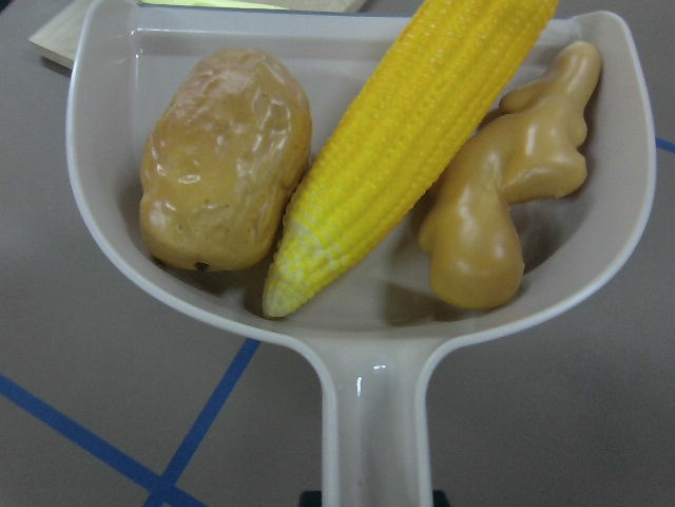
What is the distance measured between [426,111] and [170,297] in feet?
0.38

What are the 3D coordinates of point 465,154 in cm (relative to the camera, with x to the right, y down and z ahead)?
(5.3, -4.2, 20.4)

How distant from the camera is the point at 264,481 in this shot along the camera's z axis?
28.6 cm

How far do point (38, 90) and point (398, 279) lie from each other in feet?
1.30

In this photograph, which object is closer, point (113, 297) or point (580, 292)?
point (580, 292)

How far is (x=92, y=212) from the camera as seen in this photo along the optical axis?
166mm

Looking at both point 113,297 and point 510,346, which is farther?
point 113,297

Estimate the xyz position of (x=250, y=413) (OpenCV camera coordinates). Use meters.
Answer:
(-0.054, 0.097, 0.302)

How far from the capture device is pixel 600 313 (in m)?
0.33

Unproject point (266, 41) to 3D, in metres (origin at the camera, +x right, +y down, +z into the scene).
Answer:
(-0.033, -0.098, 0.225)

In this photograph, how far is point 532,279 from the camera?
0.20m

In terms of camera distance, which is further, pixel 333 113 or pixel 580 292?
pixel 333 113

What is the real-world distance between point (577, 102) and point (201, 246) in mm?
161

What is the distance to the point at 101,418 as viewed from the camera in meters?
0.30

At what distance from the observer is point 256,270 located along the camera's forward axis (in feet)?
0.66

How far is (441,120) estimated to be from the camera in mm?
192

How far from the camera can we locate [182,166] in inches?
6.77

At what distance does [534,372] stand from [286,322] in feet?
0.63

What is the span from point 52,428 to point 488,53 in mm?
317

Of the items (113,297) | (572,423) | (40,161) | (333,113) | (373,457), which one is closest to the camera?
(373,457)

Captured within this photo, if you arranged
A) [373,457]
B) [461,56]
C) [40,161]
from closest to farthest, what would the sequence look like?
[373,457] → [461,56] → [40,161]

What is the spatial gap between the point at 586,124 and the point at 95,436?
1.041 feet

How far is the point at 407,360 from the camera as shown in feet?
0.51
